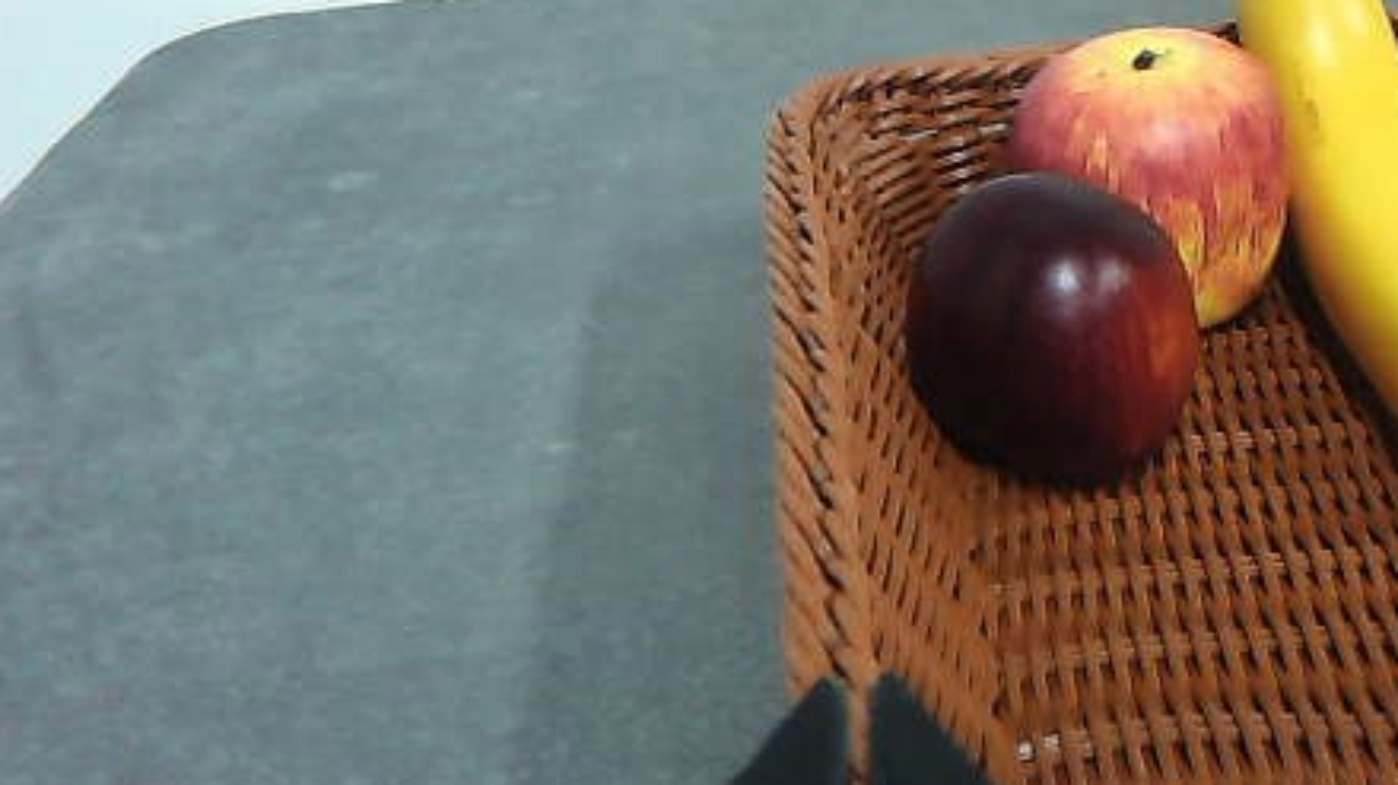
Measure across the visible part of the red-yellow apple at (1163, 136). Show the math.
Physical span ≈ 6.9 cm
Opposite edges: (1065, 52), (1280, 237)
Span in pixels = √((1280 - 1065)² + (237 - 52)²) = 284 px
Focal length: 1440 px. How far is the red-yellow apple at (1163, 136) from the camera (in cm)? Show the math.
Distance = focal length × physical span / span in pixels = 1440 × 6.9 / 284 = 35.0 cm
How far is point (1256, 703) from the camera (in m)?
0.269
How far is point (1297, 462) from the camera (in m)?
0.325
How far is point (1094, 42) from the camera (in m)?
0.363
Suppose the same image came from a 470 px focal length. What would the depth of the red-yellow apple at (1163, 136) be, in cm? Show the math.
Distance = focal length × physical span / span in pixels = 470 × 6.9 / 284 = 11.4 cm
